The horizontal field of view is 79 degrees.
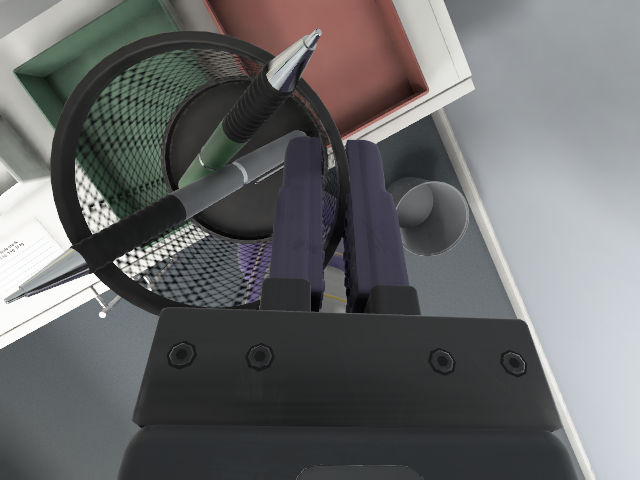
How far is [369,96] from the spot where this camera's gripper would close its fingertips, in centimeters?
45.8

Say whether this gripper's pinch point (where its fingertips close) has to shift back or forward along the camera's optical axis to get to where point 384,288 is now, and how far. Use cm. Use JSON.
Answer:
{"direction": "back", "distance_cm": 4.1}

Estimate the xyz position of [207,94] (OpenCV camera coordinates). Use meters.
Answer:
(-0.055, -0.071, 0.189)

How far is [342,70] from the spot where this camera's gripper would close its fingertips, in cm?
45.6

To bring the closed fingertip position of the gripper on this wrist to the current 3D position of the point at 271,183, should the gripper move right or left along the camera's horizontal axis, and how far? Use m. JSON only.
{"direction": "left", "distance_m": 0.029}

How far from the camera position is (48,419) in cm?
164.9

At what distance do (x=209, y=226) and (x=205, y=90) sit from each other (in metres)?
0.07

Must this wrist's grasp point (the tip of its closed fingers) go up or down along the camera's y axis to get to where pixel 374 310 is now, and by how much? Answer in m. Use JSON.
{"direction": "down", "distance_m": 0.042}

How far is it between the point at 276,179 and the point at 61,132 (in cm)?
11.0

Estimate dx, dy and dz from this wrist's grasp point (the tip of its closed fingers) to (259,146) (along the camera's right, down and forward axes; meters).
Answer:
(-0.034, -0.021, 0.070)

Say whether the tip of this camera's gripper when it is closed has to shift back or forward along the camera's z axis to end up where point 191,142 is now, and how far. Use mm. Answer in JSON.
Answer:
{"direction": "forward", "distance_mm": 67}

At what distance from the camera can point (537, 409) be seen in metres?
0.06

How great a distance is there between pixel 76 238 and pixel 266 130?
11.0 centimetres

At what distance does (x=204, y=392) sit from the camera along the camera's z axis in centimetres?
6.2

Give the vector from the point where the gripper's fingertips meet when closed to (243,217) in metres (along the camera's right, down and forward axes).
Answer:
(-0.044, 0.015, 0.079)

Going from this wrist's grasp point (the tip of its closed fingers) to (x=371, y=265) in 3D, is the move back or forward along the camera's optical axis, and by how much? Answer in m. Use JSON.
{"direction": "back", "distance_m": 0.036}

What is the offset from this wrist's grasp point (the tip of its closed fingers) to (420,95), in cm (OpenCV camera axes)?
(12.4, -15.7, 36.8)

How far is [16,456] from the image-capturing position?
1.69m

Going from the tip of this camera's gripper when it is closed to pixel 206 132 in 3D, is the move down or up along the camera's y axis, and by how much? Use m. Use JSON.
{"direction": "up", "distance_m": 0.027}

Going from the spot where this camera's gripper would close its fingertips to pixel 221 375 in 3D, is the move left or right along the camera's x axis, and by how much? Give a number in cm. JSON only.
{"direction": "left", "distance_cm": 2.0}
